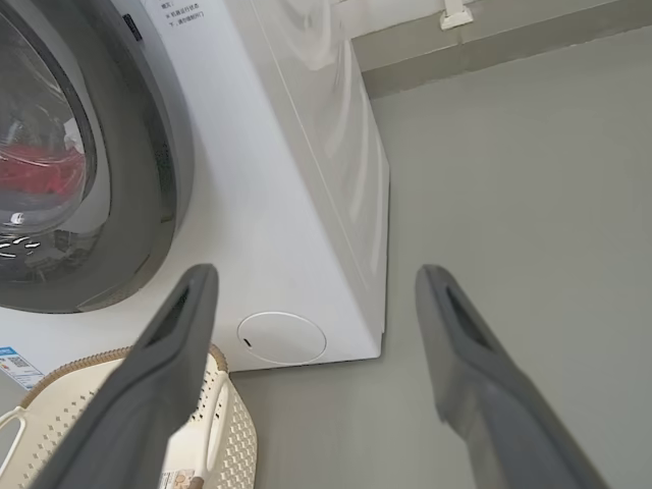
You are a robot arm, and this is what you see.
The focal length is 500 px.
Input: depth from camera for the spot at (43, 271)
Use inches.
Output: Looks like 21 inches.
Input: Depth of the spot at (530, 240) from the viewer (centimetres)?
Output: The depth is 72 centimetres.
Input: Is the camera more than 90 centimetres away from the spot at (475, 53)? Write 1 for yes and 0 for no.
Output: 1
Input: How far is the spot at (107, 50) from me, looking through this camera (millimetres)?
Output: That's 336 millimetres.
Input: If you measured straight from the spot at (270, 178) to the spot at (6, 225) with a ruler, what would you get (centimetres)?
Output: 33 centimetres
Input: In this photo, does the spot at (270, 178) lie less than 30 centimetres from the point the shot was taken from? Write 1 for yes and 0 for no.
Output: 0
